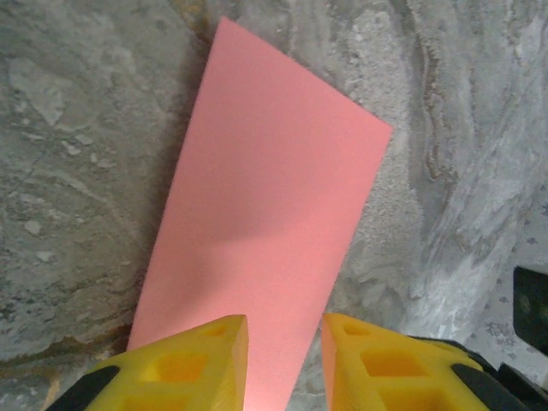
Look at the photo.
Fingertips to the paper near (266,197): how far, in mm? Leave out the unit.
40

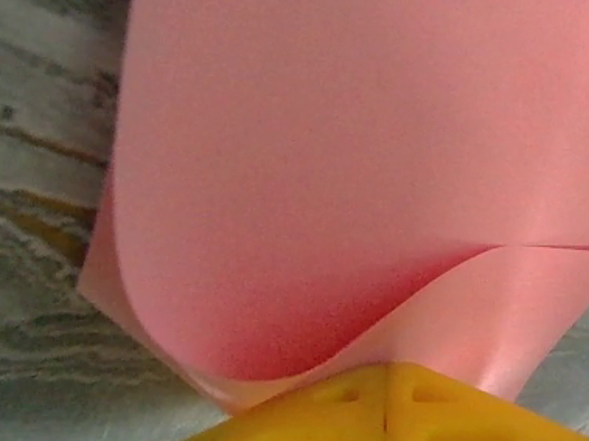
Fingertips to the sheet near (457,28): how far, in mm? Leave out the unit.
58

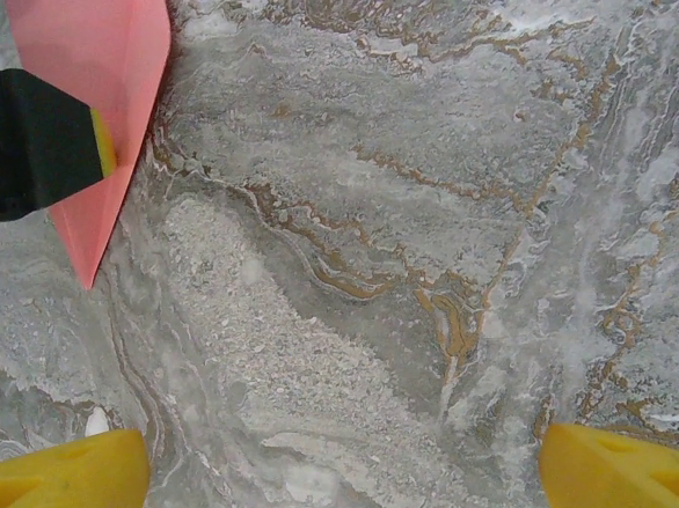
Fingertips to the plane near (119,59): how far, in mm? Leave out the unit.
276

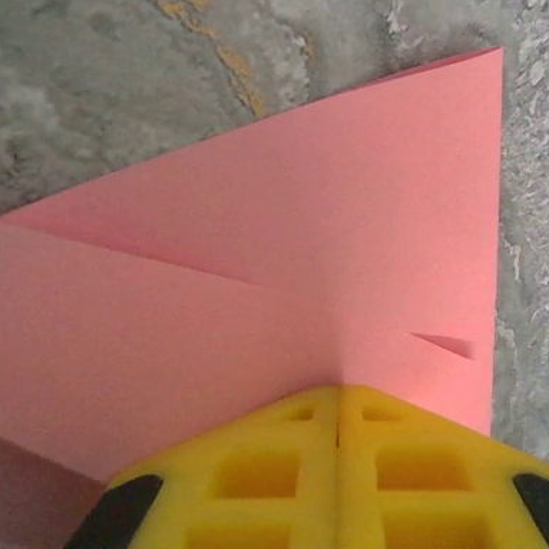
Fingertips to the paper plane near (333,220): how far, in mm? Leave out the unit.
36

